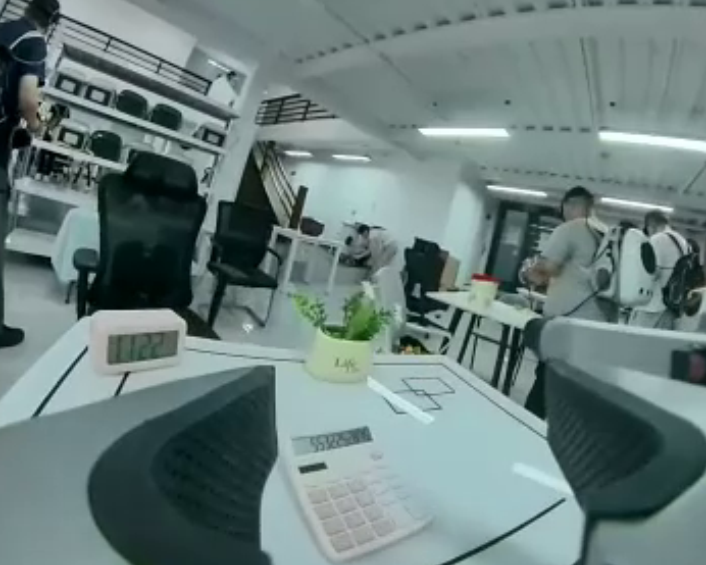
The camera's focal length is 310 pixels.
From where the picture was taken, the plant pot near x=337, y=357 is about 553 mm away.
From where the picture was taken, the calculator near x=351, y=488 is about 325 mm away.
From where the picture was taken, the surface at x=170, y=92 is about 2462 mm away.
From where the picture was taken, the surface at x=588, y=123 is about 2563 mm away.
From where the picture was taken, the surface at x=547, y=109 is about 2639 mm away.
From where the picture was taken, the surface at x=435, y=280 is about 3199 mm away.
